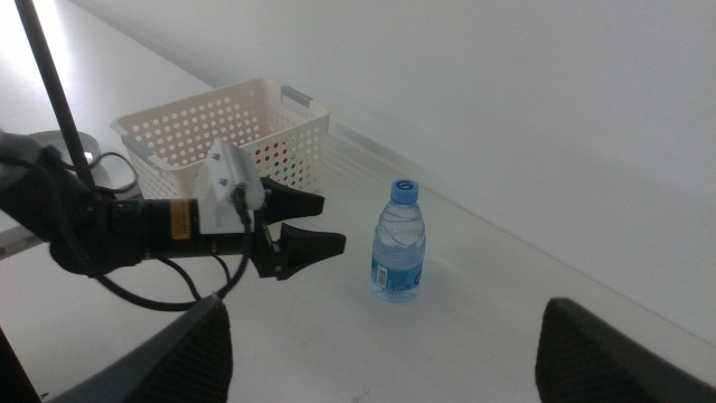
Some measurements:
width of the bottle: 6.2 cm
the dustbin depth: 86.7 cm
